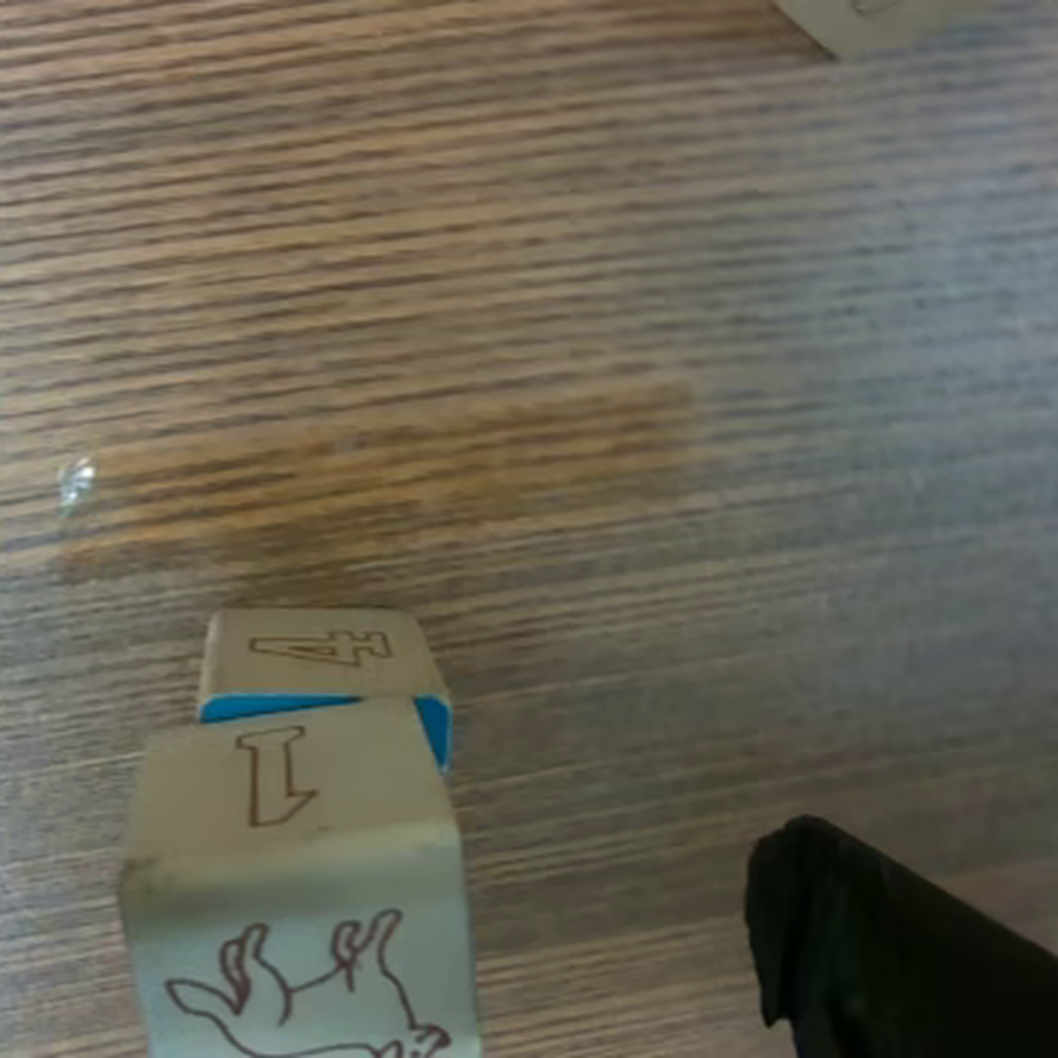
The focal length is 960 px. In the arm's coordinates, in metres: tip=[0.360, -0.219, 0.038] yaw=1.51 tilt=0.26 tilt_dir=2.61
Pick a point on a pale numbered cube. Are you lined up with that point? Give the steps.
Pale numbered cube: pixel (295, 877)
Where the gripper would land: (377, 869)
Error right in the image ≈ -0.008 m
Error up in the image ≈ 0.006 m
Image right, in the arm's axes = (cos(yaw), sin(yaw)) = (cos(1.51), sin(1.51)) = (0.061, 0.998)
Image up, in the arm's axes = (-sin(yaw), cos(yaw)) = (-0.998, 0.061)
Move = error right * image right + error up * image up = -0.008 * (0.061, 0.998) + 0.006 * (-0.998, 0.061) = (-0.006, -0.008) m
New position = tip + move = (0.360, -0.219) + (-0.006, -0.008) = (0.354, -0.227) m
Length of the move = sqrt((-0.006)^2 + (-0.008)^2) = 0.010 m
Lined up (within 0.02 m)? 0.010 < 0.02, so yes
